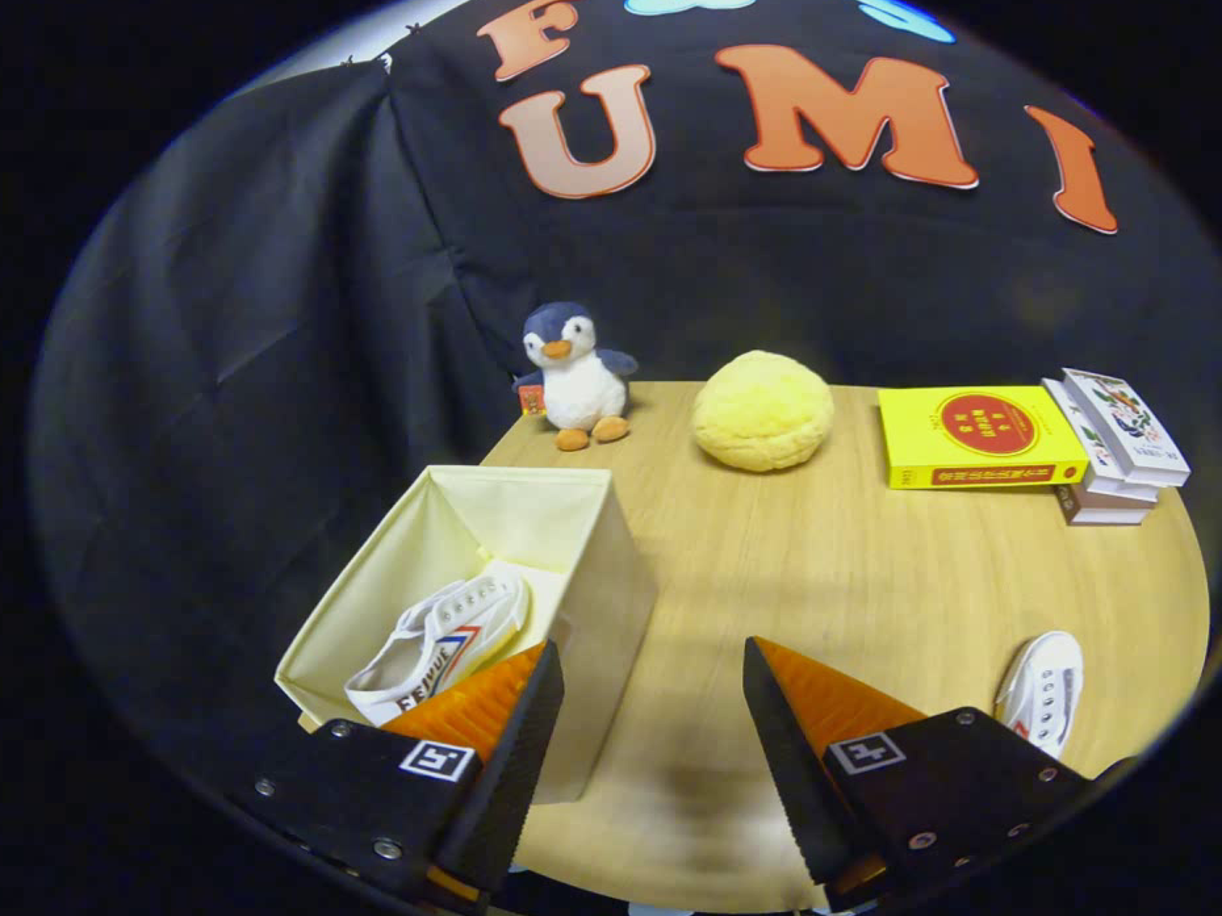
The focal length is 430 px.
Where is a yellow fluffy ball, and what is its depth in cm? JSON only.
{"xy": [764, 410], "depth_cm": 43.8}
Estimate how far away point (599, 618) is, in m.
0.271
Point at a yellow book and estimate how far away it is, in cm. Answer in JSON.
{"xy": [982, 436], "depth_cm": 38.4}
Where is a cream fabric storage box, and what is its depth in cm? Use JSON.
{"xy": [594, 574], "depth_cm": 26.4}
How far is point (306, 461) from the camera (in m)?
0.663
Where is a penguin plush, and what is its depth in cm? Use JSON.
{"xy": [577, 375], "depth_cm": 55.9}
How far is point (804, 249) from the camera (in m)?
0.544
